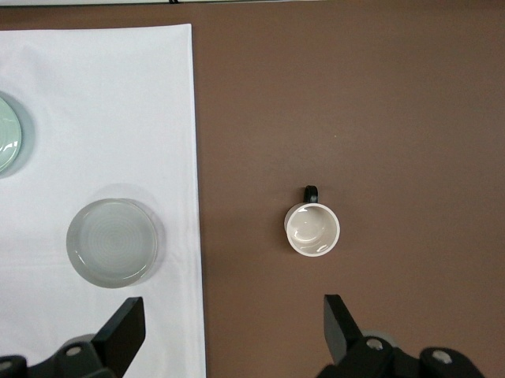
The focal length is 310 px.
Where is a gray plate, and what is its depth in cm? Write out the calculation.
Position in the image: (113, 242)
Edge pixels: (66, 243), (158, 243)
Apparent size = 158 - 66 = 92 px
Real size ~ 18.6 cm
Distance = focal length * real size / apparent size = 310 * 18.6 / 92 = 62.7 cm
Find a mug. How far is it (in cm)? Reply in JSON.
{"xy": [313, 228], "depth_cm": 62.0}
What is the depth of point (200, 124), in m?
0.62
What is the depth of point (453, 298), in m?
0.63
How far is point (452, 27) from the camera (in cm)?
61.1
